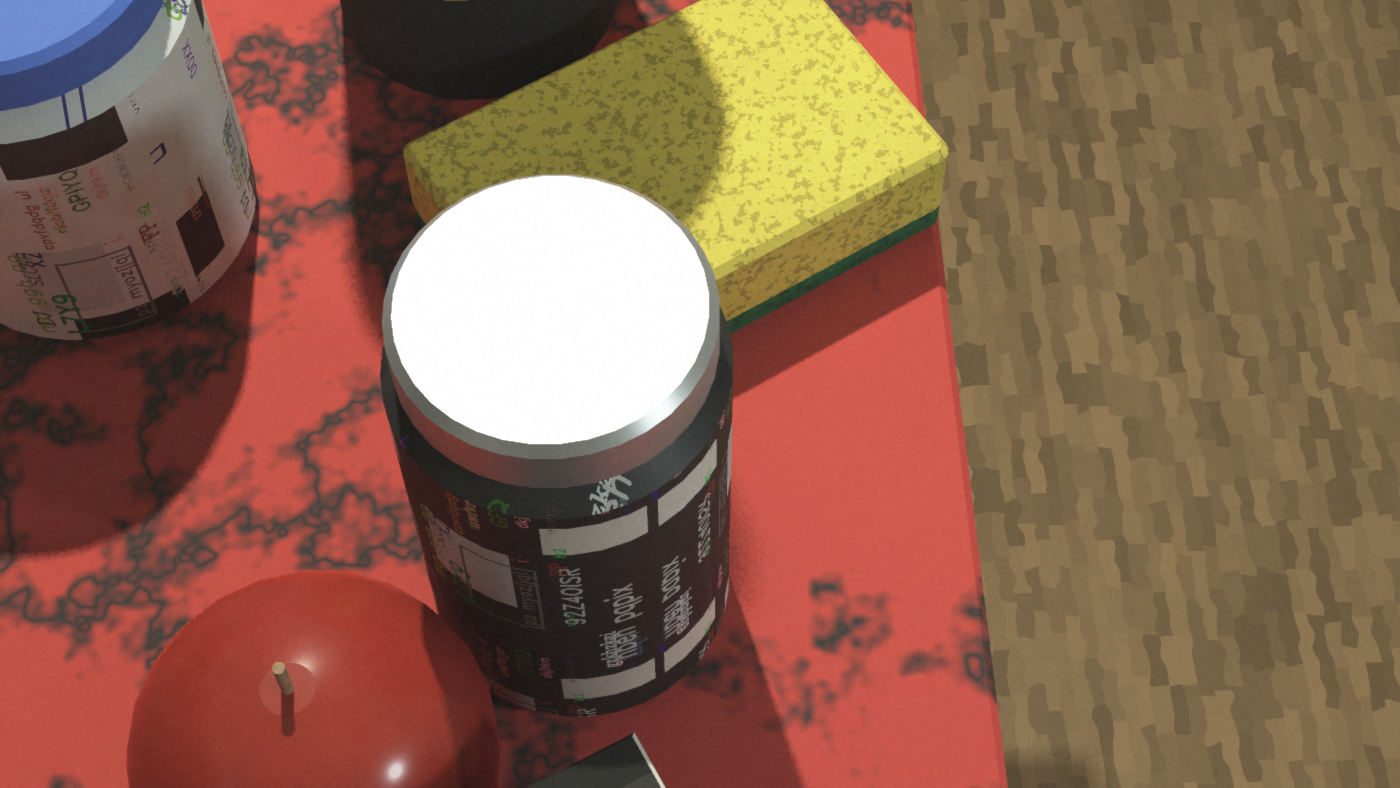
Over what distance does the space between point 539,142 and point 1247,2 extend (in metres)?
1.236

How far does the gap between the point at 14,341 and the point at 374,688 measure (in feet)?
0.574

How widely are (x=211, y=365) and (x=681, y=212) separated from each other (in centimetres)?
12.3

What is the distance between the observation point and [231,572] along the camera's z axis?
0.501m

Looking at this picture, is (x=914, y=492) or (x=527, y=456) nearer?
(x=527, y=456)

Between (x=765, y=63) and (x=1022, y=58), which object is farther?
(x=1022, y=58)

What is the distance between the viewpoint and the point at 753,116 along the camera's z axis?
52.9 cm

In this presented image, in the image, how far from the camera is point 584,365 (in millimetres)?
386

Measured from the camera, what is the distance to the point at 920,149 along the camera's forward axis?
0.524 m

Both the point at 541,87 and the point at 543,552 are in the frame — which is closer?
the point at 543,552

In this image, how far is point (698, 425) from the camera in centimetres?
40.0

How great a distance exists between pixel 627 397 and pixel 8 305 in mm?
205

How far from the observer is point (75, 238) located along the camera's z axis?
491 mm

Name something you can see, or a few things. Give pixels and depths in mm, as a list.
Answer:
- sponge (720, 144): 525 mm

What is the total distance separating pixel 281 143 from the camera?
0.564m

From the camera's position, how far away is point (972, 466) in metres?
1.444

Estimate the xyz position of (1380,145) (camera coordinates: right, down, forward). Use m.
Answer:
(0.501, -0.183, 1.579)

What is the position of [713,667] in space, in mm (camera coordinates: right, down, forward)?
(3, 62, 489)
